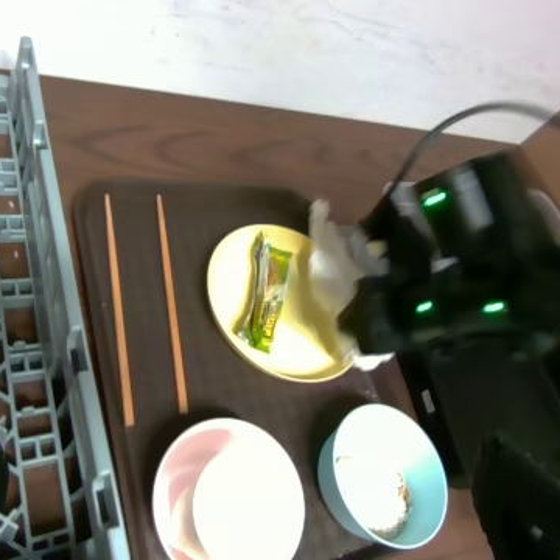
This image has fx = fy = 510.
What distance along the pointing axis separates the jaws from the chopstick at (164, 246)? Approximately 40.8 centimetres.
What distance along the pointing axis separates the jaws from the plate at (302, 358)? Approximately 35.7 centimetres.
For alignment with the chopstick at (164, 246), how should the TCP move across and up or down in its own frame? You'd move 7.0 centimetres left and 12.4 centimetres down.
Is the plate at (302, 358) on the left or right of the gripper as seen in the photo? Right, that's it.
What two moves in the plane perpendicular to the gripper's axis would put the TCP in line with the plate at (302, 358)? The gripper should go 7.1 centimetres right and 22.6 centimetres down.
